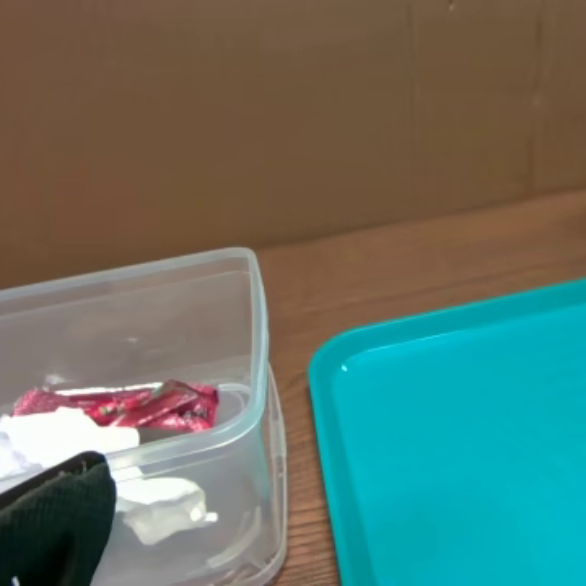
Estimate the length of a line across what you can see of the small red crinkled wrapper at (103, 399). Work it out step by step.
Physical size ≈ 11.4 cm
Endpoints: (23, 394), (214, 408)
Size in the image = √((214 − 23)² + (408 − 394)²) = 192 px
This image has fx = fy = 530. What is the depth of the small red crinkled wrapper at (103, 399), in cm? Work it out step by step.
Distance = focal length × physical size / size in the image = 530 × 11.4 / 192 = 31.5 cm
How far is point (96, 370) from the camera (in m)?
0.37
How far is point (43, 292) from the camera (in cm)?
33.4
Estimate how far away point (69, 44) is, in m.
0.48
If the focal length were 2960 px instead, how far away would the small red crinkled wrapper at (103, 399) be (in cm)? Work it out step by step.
Distance = focal length × physical size / size in the image = 2960 × 11.4 / 192 = 175.8 cm
